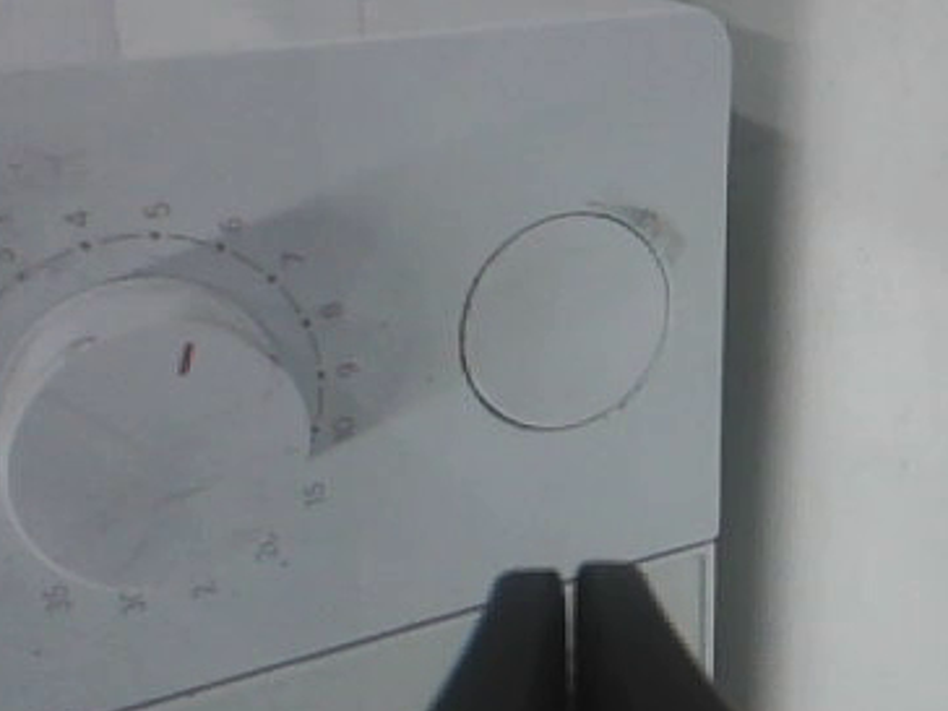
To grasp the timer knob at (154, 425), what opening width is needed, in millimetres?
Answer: 35 mm.
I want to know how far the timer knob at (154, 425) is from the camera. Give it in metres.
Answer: 0.160 m.
